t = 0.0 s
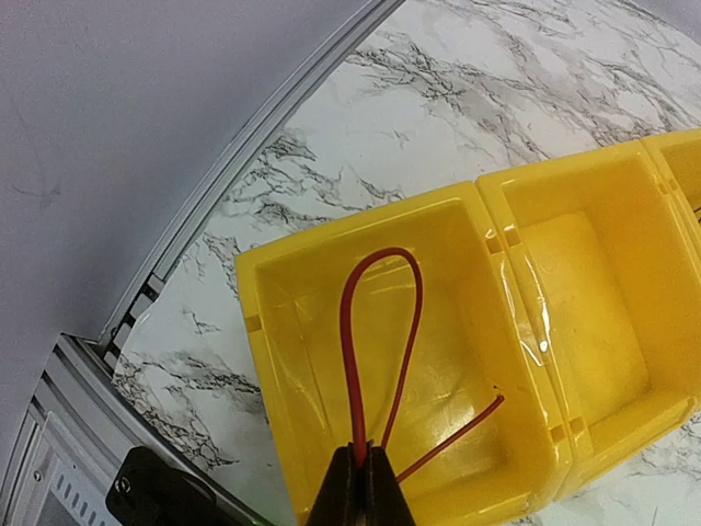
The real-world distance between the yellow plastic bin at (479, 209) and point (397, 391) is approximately 12 cm.
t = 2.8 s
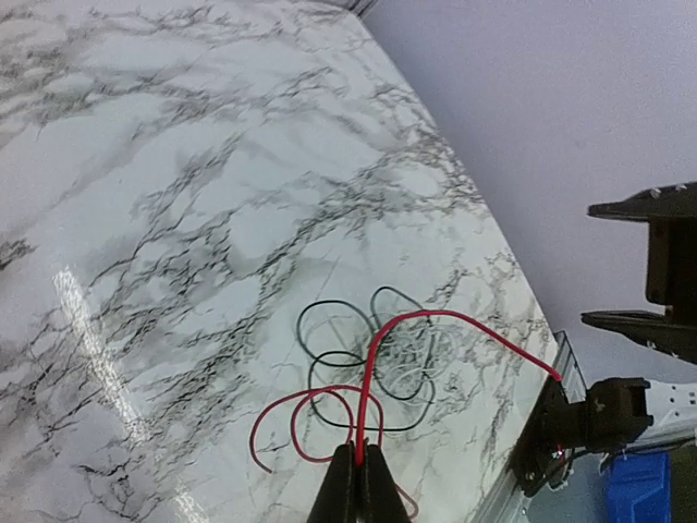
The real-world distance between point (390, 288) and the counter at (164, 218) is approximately 21 cm.
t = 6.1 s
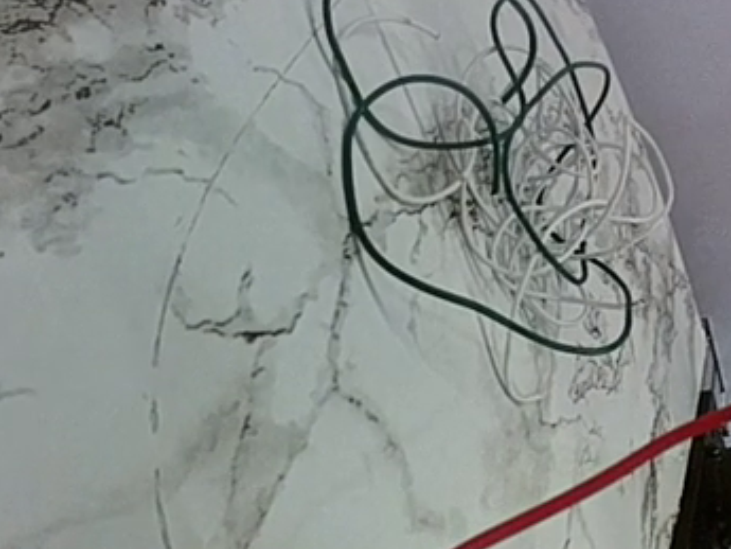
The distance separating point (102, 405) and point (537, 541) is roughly 14 cm.
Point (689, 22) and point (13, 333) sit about 57 cm from each other.
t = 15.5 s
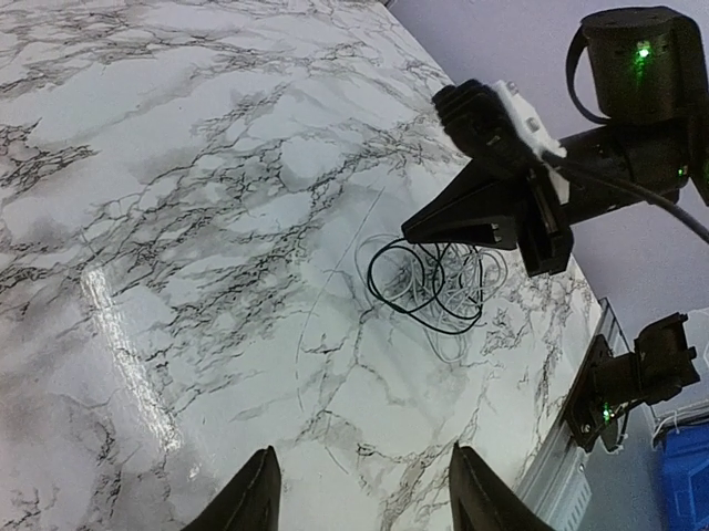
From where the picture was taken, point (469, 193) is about 22 cm away.
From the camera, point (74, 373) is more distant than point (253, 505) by 8 cm.
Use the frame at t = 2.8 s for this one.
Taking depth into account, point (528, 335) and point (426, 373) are 24 cm apart.
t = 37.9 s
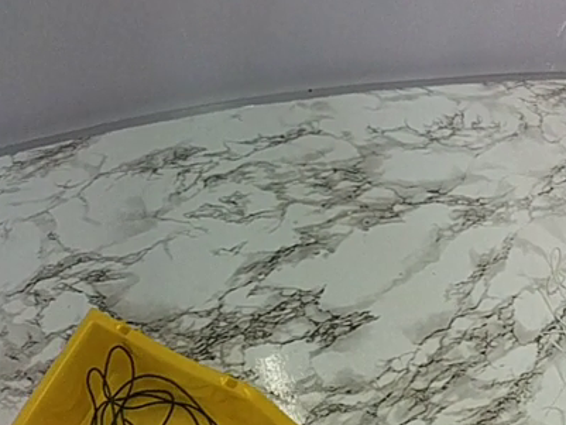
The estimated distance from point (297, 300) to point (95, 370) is 19 cm.
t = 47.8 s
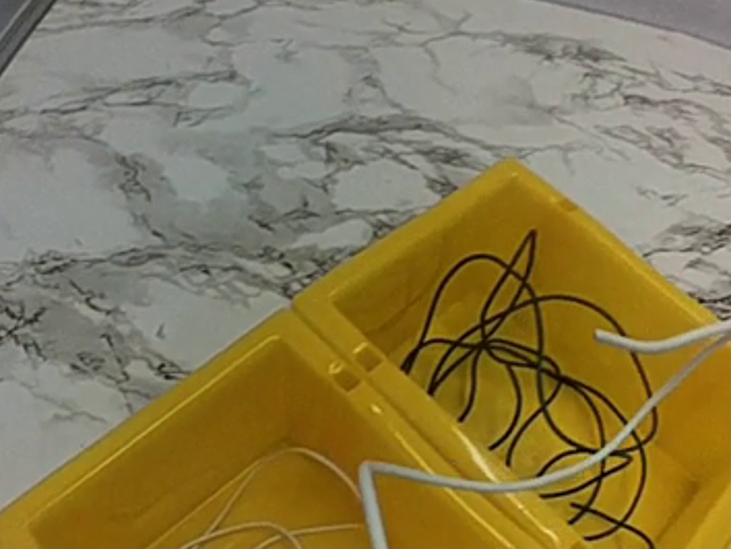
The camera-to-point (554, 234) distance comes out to 28 cm.
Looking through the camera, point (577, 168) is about 40 cm away.
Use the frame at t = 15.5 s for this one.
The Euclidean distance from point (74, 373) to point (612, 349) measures 62 cm.
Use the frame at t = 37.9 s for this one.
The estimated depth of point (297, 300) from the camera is 43 cm.
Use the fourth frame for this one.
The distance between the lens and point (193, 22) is 30 cm.
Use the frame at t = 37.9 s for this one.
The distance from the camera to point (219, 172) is 53 cm.
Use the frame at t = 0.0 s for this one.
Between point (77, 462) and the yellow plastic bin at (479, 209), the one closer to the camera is the yellow plastic bin at (479, 209).
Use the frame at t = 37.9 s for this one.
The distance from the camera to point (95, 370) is 33 cm.
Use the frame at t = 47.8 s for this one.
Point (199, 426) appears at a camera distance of 22 cm.
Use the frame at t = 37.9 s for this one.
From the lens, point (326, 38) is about 59 cm away.
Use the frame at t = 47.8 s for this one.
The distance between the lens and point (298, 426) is 26 cm.
